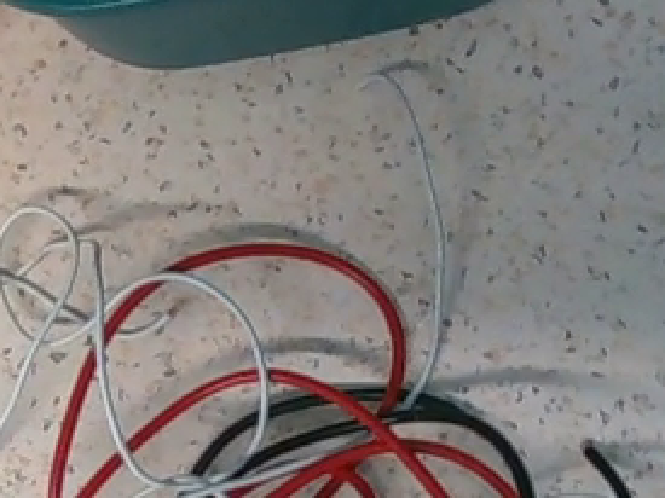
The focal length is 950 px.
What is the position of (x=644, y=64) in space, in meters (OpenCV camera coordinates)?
(0.078, -0.046, 0.246)

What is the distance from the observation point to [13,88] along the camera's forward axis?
0.883 ft

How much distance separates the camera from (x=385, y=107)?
0.253m

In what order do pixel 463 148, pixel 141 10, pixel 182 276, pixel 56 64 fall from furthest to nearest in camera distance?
pixel 56 64 → pixel 463 148 → pixel 182 276 → pixel 141 10

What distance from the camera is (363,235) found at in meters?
0.246

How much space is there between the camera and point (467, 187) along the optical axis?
245mm

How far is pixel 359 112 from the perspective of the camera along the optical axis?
0.253 m

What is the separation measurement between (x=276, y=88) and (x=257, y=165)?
0.022 m

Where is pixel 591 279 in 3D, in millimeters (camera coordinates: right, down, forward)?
(63, 8, 236)

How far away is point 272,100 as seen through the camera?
0.844 ft

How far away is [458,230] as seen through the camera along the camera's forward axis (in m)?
0.243

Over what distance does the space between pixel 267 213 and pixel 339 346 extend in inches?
1.58

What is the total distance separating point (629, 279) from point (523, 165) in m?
0.039

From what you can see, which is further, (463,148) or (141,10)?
(463,148)

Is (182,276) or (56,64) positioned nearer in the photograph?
(182,276)

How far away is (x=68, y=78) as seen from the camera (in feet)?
0.877

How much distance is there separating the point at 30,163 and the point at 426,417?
129mm

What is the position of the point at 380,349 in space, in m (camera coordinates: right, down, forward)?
(0.012, 0.026, 0.239)

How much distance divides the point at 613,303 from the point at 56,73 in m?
0.162

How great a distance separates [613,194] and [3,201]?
16.2 cm

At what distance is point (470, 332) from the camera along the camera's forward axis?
0.237 metres

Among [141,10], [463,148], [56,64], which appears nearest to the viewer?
[141,10]
